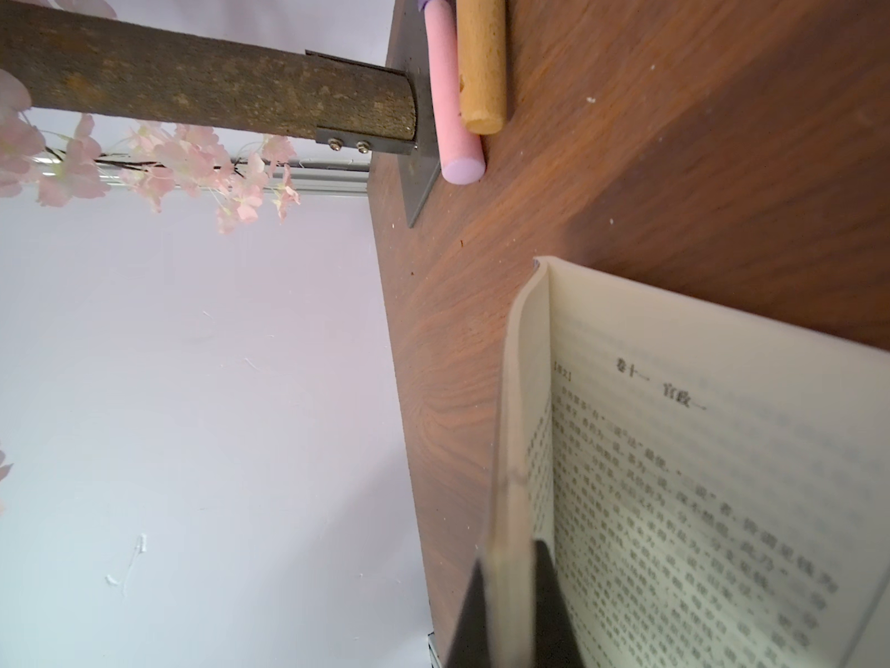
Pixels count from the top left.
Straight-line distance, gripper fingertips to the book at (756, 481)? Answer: I'd put it at 6.8 cm.
